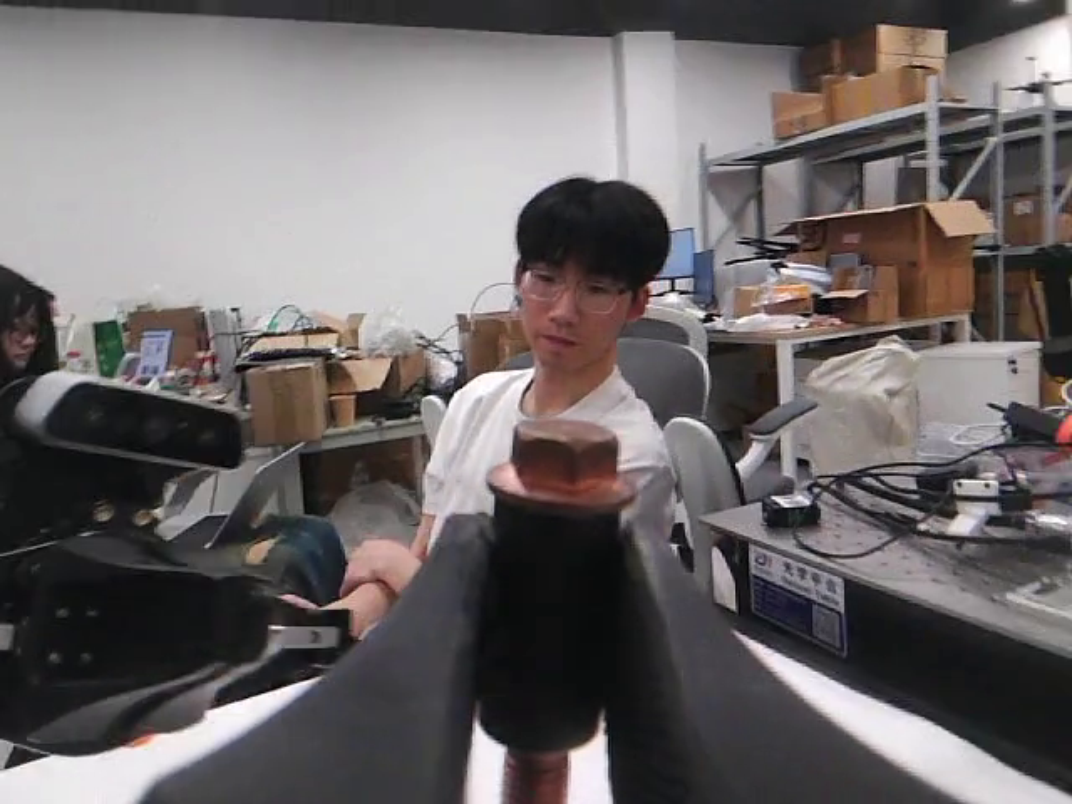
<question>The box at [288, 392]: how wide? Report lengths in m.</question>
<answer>approx. 0.20m</answer>
